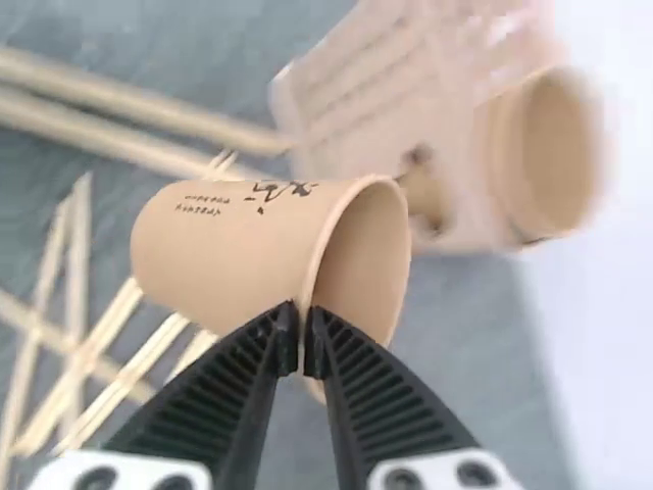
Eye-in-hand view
Please determine whether the spot at pixel (615, 113) is closer to the camera than the spot at pixel (288, 358). True or false? false
Given 0.6 m, is the spot at pixel (16, 228) nearer the camera than that? True or false? true
How far from the camera would you say the spot at pixel (410, 417) is? A rough figure will do. ~0.09 m
Estimate how far from the lens the spot at pixel (537, 179) is. A rough figure will do. ~0.24 m
